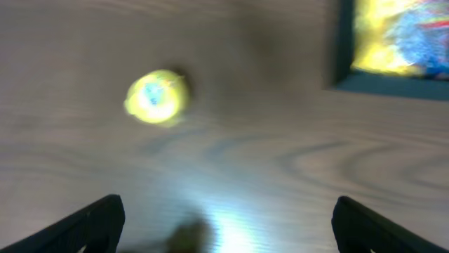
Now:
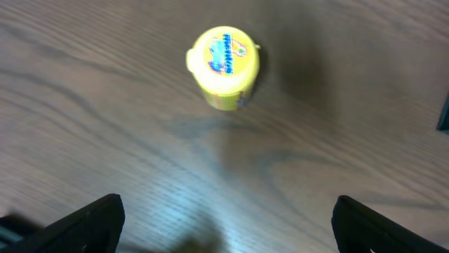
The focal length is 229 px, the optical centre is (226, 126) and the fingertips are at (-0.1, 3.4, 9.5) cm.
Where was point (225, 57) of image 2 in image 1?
[150, 98]
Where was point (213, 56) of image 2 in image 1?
[143, 100]
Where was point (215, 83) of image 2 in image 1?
[154, 116]
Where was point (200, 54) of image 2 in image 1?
[133, 101]
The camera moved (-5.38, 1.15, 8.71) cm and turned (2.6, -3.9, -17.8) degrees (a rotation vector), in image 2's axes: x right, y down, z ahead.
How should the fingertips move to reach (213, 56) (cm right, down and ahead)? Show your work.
In image 1: (143, 100)
Lens distortion: small
Without the rotation = (143, 100) rotated by (-2.6, 3.9, 17.8) degrees = (170, 90)
Shift in x = 170 - 213 = -43 px
Pixels from centre = 170 - 226 = -56 px
Depth = (focal length * move right - pixels from centre * move ahead) / shift = (229 * (-5.38) - (-56) * 8.71) / (-43) = (-1232.02 - (-487.76)) / (-43) = -744.26 / (-43) = 17.3 cm
Right of the camera = (x - centre x) * depth / focal length = (213 - 226) * 17.3 / 229 = -1.0 cm
Down from the camera = (y - centre y) * depth / focal length = (56 - 126) * 17.3 / 229 = -5.3 cm
From the fingertips = (right, down, depth) - fingertips = (-1.0, -5.3, 17.3) - (-0.1, 3.4, 9.5) = (-0.9, -8.7, 7.8) cm
Is that point where the fingertips would close? no
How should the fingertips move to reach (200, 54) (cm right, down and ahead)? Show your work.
In image 1: (133, 101)
Lens distortion: small
Without the rotation = (133, 101) rotated by (-2.6, 3.9, 17.8) degrees = (161, 88)
Shift in x = 161 - 200 = -39 px
Pixels from centre = 161 - 226 = -65 px
Depth = (focal length * move right - pixels from centre * move ahead) / shift = (229 * (-5.38) - (-65) * 8.71) / (-39) = (-1232.02 - (-566.15)) / (-39) = -665.87 / (-39) = 17.1 cm
Right of the camera = (x - centre x) * depth / focal length = (200 - 226) * 17.1 / 229 = -1.9 cm
Down from the camera = (y - centre y) * depth / focal length = (54 - 126) * 17.1 / 229 = -5.4 cm
From the fingertips = (right, down, depth) - fingertips = (-1.9, -5.4, 17.1) - (-0.1, 3.4, 9.5) = (-1.8, -8.8, 7.6) cm
Is that point where the fingertips would close? no
